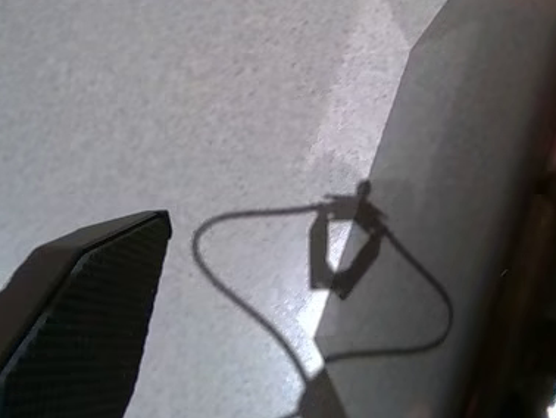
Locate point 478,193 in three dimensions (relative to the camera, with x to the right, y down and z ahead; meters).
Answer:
(0.068, -0.005, 0.190)

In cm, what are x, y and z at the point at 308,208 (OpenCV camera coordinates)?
(2.8, -0.1, 51.7)

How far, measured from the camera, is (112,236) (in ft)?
0.309

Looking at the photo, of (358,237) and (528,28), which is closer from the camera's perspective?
(528,28)

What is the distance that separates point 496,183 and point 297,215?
0.346 meters

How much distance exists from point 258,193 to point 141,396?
0.202 meters

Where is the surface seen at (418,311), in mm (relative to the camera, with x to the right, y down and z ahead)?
(54, 39, 220)

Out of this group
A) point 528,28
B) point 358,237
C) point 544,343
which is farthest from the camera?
point 358,237

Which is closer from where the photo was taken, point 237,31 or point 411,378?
point 411,378

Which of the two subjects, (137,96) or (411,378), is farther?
(137,96)

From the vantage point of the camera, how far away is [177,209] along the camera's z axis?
1.756ft

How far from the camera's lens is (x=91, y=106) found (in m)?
0.558

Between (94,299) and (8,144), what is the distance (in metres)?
0.534

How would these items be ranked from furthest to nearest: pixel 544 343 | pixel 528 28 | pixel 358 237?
pixel 358 237, pixel 528 28, pixel 544 343

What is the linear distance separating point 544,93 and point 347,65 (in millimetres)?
375

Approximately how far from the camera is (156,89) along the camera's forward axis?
0.549 m

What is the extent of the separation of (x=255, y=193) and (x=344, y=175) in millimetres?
82

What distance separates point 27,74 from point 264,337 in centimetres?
33.6

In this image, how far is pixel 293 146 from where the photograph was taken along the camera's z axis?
52.4 centimetres

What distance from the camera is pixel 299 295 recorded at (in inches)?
20.13

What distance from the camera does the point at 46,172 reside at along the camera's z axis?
557mm

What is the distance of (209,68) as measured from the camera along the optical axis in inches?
21.37

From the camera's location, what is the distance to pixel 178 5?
1.821 feet
